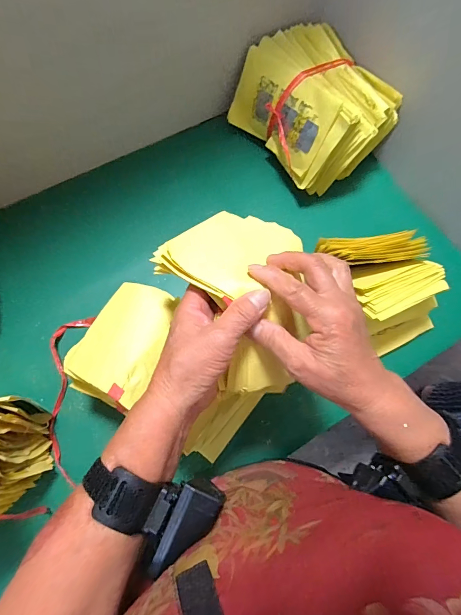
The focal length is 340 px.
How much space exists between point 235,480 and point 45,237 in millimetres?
490

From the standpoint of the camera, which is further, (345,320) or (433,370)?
(433,370)

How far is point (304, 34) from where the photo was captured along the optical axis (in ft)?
1.93

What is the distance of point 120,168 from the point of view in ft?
2.08

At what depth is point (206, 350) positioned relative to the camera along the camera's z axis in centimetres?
26.0

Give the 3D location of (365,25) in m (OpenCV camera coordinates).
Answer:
(0.261, -0.549, 0.673)

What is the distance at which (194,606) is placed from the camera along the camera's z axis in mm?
184

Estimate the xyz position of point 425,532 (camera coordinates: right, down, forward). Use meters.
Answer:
(0.113, 0.131, 0.201)

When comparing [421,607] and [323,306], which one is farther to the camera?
[323,306]

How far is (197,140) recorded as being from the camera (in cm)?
68.8

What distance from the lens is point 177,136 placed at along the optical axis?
0.68 metres

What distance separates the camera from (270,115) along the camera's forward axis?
60.8cm

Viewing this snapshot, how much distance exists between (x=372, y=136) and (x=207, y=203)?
1.006 ft

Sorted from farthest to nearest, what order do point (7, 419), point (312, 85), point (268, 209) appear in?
1. point (268, 209)
2. point (312, 85)
3. point (7, 419)

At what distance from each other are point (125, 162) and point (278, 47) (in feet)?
1.08

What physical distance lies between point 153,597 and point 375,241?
0.47m

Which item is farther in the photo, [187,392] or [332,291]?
[332,291]

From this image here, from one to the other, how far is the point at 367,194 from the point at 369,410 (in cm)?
49.6

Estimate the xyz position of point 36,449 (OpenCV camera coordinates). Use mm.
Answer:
(-261, 191, 459)

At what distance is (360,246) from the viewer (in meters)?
0.48

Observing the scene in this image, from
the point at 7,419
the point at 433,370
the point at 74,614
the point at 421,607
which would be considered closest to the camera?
the point at 421,607

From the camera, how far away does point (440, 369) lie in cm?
134.3

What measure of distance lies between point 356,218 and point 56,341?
1.837 ft
